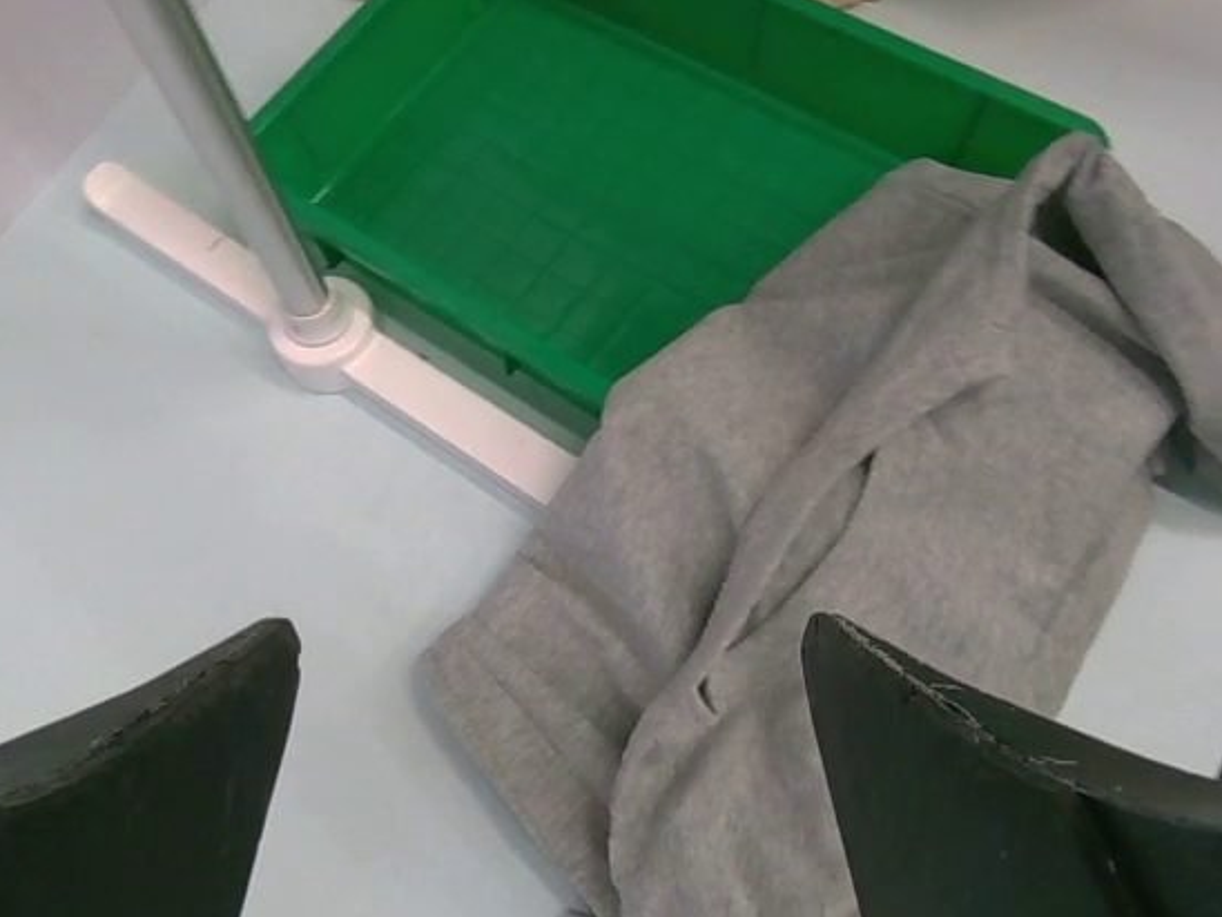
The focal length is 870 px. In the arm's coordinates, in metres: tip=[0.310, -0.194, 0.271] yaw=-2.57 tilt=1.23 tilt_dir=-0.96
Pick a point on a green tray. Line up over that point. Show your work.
Green tray: at (596, 150)
Going straight down, the gripper lands at: (627, 737)
Error right in the picture ≈ -0.010 m
Error up in the picture ≈ 0.334 m
Picture right, in the arm's axes = (cos(yaw), sin(yaw)) = (cos(-2.57), sin(-2.57)) = (-0.841, -0.541)
Picture up, in the arm's axes = (-sin(yaw), cos(yaw)) = (0.541, -0.841)
Move = error right · picture right + error up · picture up = -0.010 · (-0.841, -0.541) + 0.334 · (0.541, -0.841) = (0.189, -0.275) m
Goal = tip + move = (0.310, -0.194) + (0.189, -0.275) = (0.499, -0.469) m
Length of the move = √(0.189² + (-0.275)²) = 0.334 m
Lined up already (within 0.02 m)? 0.334 ≥ 0.02, so no
